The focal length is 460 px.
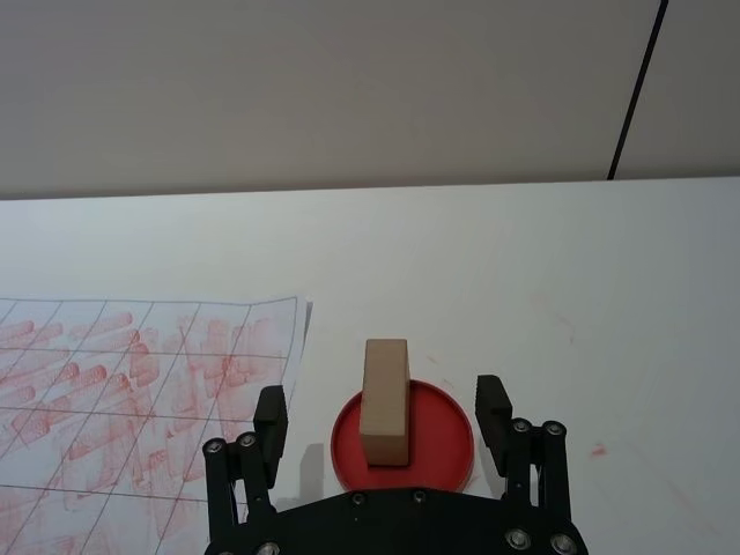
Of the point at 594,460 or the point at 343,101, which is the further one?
the point at 343,101

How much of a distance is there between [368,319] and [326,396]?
51 millimetres

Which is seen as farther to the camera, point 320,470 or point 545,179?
point 545,179

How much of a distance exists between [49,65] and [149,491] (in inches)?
10.92

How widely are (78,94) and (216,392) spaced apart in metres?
0.234

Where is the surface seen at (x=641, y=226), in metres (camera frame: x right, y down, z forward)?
(0.180, -0.035, 0.301)

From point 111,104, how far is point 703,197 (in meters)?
0.420

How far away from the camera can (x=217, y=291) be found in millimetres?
282

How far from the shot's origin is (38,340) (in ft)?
0.867

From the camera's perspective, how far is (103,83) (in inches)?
11.98

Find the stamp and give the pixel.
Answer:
(384, 400)

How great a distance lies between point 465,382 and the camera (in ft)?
0.783

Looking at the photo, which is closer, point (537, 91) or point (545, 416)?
point (545, 416)

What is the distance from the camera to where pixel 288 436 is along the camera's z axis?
0.224 m

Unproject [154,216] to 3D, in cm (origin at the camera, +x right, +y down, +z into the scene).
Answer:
(-15.9, -4.4, 33.0)

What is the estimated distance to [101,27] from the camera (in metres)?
0.280

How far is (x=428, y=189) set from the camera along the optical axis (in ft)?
1.119

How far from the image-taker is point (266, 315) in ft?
0.885
